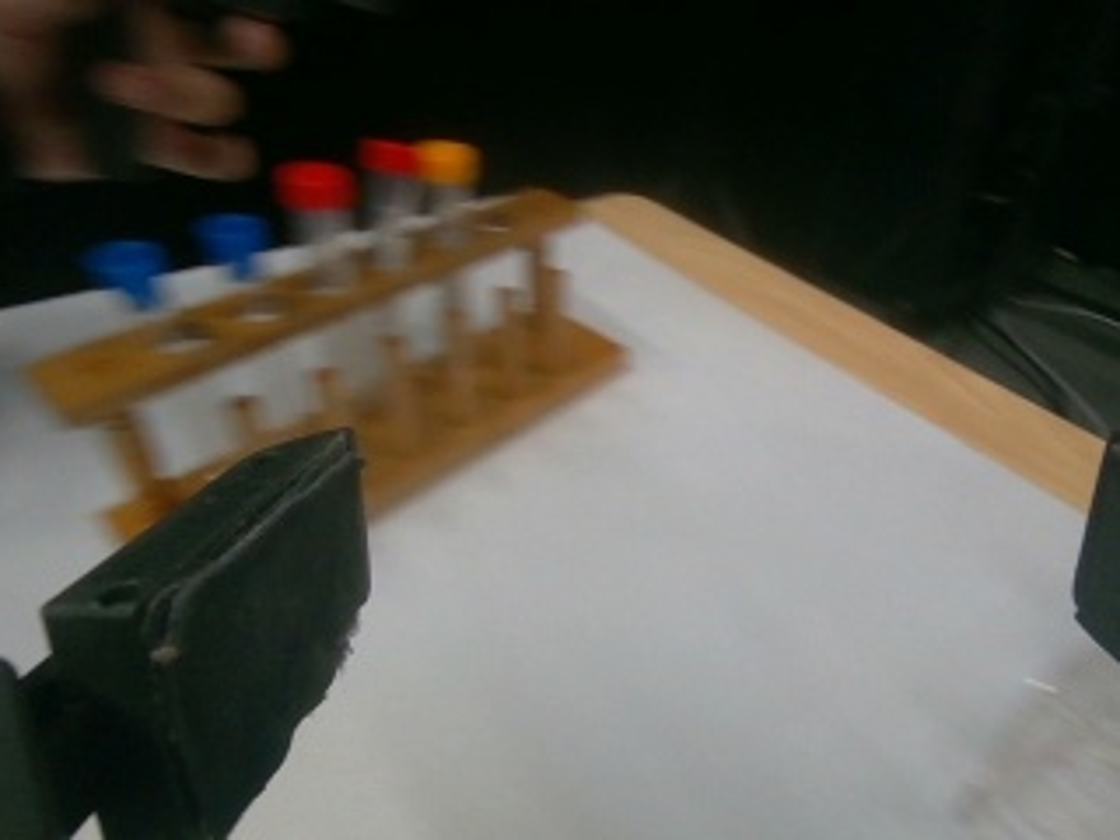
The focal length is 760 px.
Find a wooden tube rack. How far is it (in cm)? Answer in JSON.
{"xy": [449, 400], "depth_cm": 36.3}
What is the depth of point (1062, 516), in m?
0.348
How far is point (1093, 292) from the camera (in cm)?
190.4
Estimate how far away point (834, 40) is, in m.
1.350
